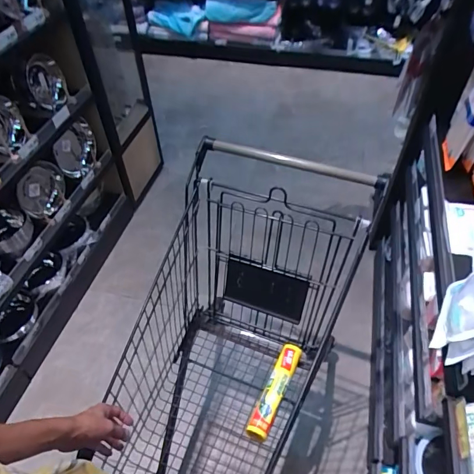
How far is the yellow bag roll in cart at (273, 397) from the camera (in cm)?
102.7
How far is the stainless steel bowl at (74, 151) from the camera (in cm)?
158.3
